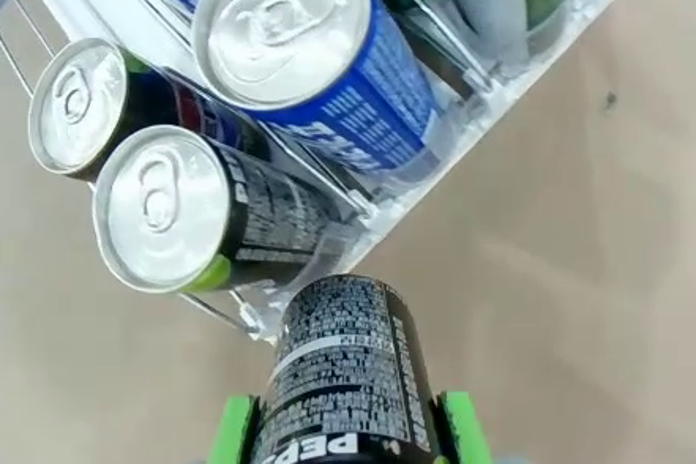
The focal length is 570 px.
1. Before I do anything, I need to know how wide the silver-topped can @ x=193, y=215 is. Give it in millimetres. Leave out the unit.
47
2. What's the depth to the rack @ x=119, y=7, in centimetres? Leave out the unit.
33.5
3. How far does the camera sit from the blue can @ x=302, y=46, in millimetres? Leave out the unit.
141
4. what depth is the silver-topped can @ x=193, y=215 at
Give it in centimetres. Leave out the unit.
16.7
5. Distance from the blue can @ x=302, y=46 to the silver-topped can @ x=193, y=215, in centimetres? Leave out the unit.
6.1
